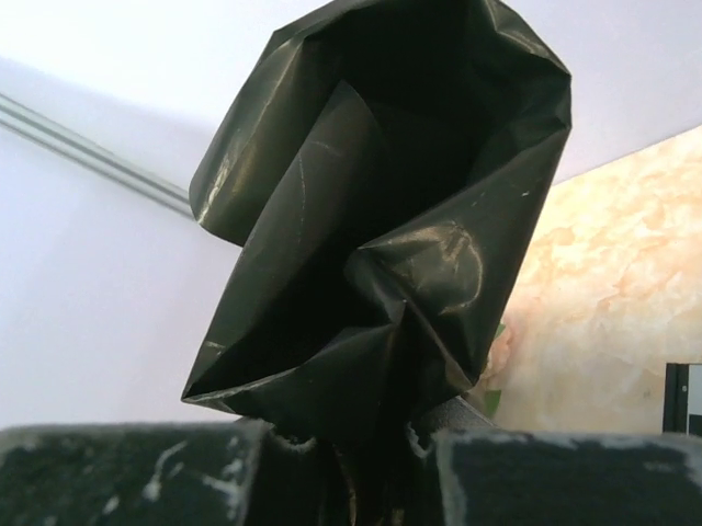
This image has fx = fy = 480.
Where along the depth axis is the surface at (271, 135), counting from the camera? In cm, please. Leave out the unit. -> 9.9
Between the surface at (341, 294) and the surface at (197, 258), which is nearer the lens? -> surface at (341, 294)
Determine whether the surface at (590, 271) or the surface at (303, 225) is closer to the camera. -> surface at (303, 225)
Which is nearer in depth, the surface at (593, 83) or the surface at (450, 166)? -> surface at (450, 166)
